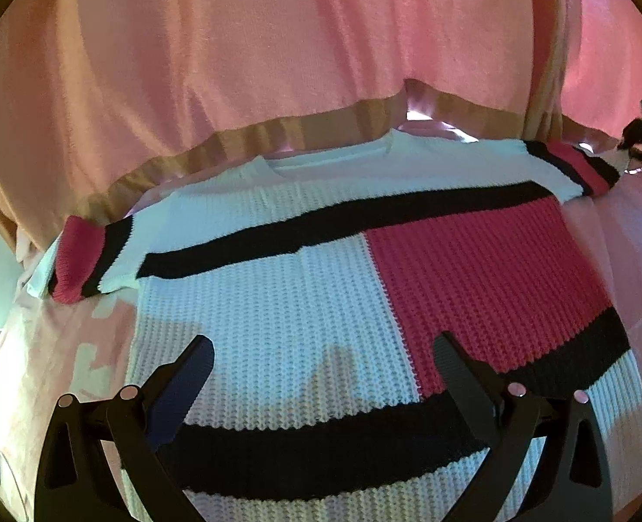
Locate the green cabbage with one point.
This image doesn't seem to have a green cabbage in it.
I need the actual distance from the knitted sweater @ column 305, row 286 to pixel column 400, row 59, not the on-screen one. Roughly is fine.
34 centimeters
